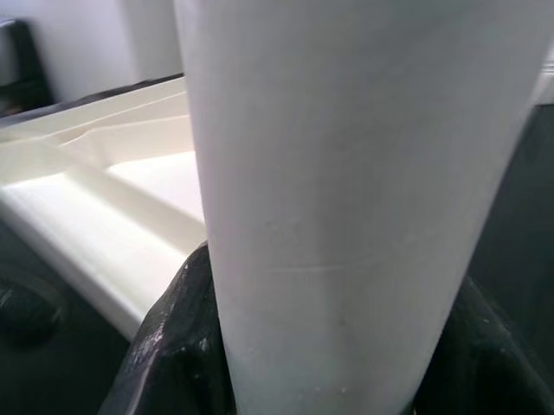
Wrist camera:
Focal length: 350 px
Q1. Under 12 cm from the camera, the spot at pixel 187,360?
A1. Yep.

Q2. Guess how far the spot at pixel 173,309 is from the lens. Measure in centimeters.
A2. 6.1 cm.

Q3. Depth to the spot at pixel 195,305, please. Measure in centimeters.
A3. 6.1 cm.

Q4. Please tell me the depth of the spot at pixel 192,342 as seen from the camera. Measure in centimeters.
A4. 5.6 cm.

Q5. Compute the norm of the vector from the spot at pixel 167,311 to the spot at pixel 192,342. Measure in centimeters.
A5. 0.8 cm.

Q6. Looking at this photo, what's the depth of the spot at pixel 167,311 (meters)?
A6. 0.061 m.

